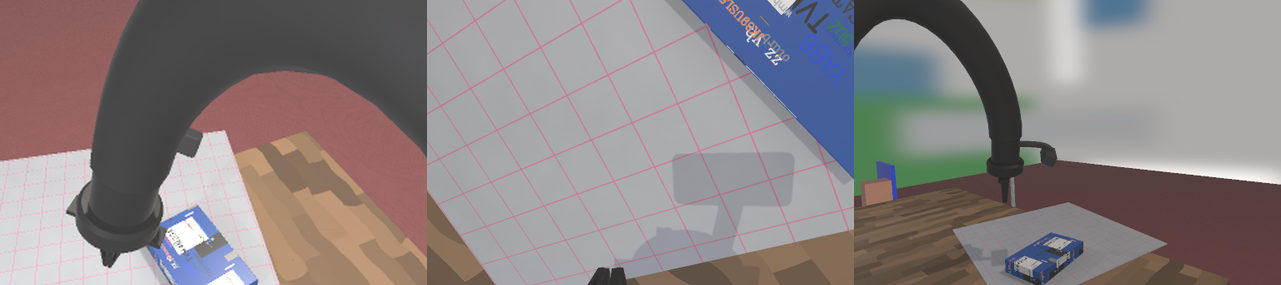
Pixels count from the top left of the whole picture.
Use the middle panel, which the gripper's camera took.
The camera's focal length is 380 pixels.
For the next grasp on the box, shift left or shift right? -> Right.
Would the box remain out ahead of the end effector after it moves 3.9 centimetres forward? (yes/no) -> Yes.
